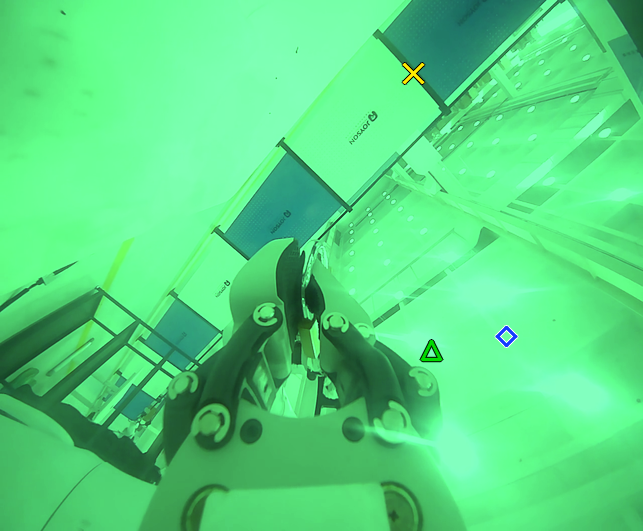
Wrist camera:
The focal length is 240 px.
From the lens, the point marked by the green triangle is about 5.9 meters away.
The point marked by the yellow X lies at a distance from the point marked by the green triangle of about 5.8 meters.
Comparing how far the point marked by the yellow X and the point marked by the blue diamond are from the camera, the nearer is the point marked by the yellow X.
